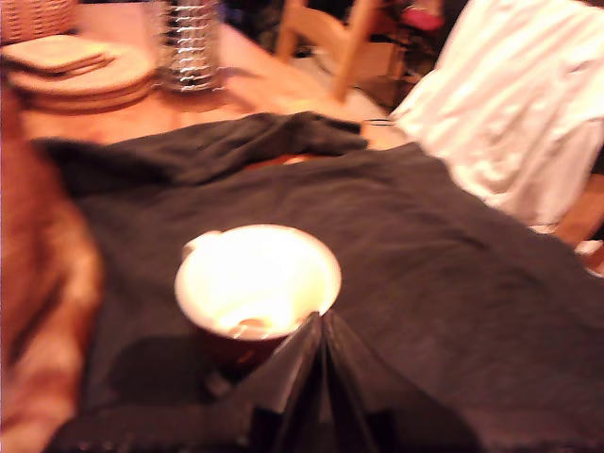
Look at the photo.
Find the depth of point <81, 185>. Give it in millimetres. Number only. -> 386
What's the range from the camera to point <300, 400>? Give it in millimetres. Number only. -> 81
Work out how far point <426, 125> is from point <528, 143>. Give it in millimetres. Number only. -> 170
How far are point <65, 132> and point <81, 185> from each other? Give it in millimetres. Number only. -> 134
depth from camera for point <65, 132>
Give it in millimetres. Number only. -> 480
